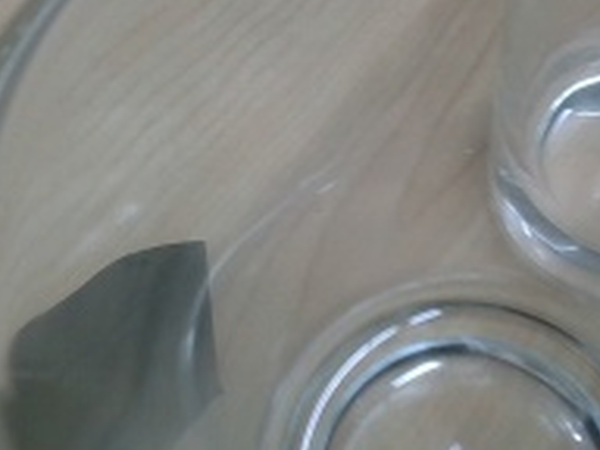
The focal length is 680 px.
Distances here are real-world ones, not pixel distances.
Straight-line distance, the spot at pixel (248, 23) to the spot at pixel (4, 14): 2.3 in.
Of the spot at pixel (567, 242) and the spot at pixel (4, 14), the more remote from the camera is the spot at pixel (4, 14).
From the look of it, the spot at pixel (264, 145) is 5.6 in from the camera.
Between the spot at pixel (248, 23) and the spot at pixel (510, 104), the one closer to the camera is the spot at pixel (510, 104).
From the look of it, the spot at pixel (401, 1) is 6.8 in from the camera.
The depth at the spot at pixel (185, 45) is 6.7 in.
The spot at pixel (401, 1) and the spot at pixel (264, 145) sit about 2.3 in from each other.
